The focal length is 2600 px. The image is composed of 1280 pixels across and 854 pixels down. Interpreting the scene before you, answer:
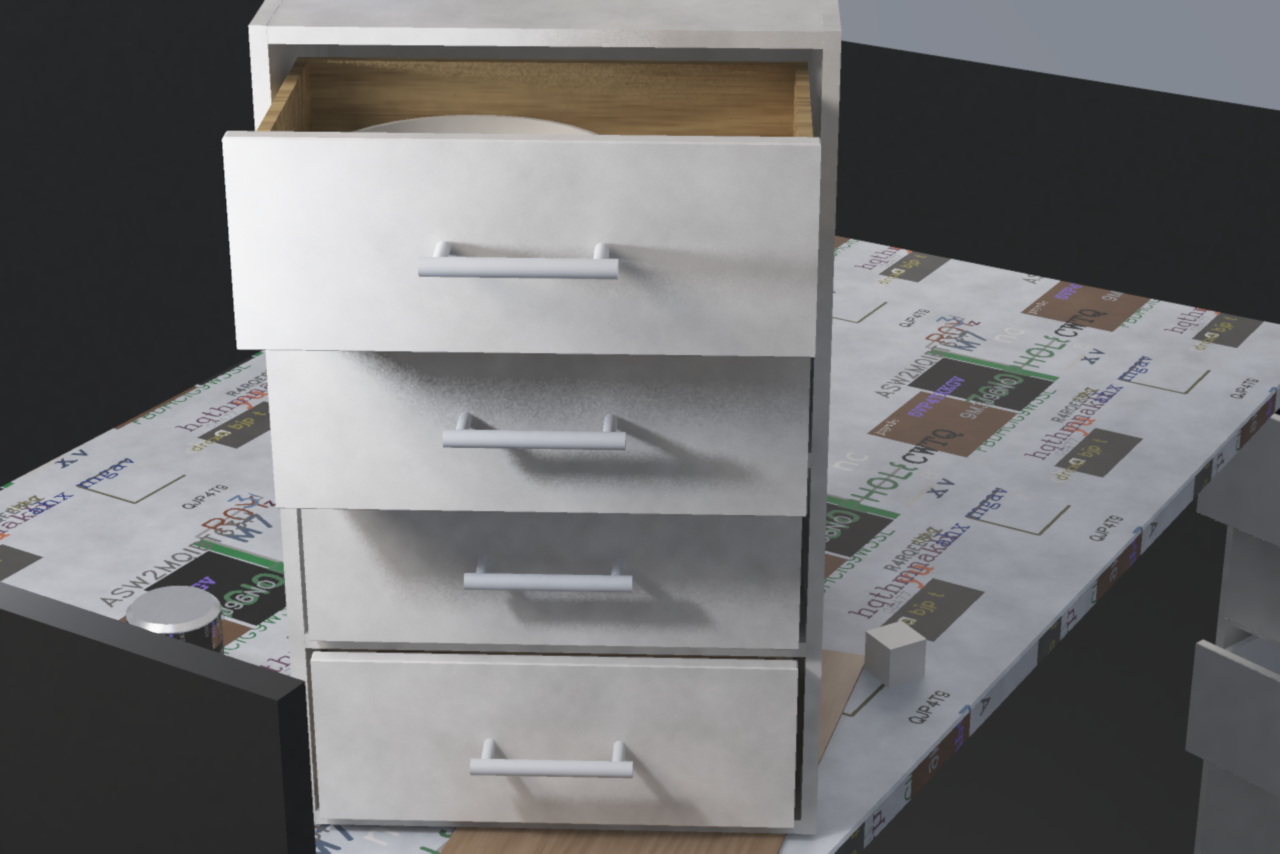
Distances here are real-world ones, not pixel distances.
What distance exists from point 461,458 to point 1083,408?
101.8 centimetres

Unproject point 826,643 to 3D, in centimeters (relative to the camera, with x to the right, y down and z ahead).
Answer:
(14.5, 16.9, 202.6)

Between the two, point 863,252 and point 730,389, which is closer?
point 730,389

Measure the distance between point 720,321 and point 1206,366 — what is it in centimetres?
120.5

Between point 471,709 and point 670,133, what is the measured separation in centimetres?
40.9

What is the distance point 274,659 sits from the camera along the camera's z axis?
2.00 meters

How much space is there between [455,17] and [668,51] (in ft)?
0.81

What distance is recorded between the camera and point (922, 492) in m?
2.27

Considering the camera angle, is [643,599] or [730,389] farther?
[643,599]

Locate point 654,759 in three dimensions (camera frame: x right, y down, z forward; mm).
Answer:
(10, 223, 1744)

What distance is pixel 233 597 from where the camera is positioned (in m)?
2.10

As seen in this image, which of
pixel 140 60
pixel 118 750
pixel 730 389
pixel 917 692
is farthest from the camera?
pixel 140 60

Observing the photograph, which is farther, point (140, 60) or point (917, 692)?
point (140, 60)

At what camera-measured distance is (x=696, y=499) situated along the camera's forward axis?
5.152 feet

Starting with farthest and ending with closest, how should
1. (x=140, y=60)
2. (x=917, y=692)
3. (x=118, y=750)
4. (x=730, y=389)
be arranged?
(x=140, y=60), (x=917, y=692), (x=730, y=389), (x=118, y=750)

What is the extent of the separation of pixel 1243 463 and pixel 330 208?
1.51 m

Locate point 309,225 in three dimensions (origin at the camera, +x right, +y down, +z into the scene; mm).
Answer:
(-181, -110, 1422)

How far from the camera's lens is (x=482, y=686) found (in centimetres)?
172.5

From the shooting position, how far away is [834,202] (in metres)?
1.59

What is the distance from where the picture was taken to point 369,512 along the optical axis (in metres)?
1.68

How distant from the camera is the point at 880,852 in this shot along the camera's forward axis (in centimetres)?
327.5

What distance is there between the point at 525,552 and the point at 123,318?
3373 millimetres

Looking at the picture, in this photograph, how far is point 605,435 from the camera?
4.985ft
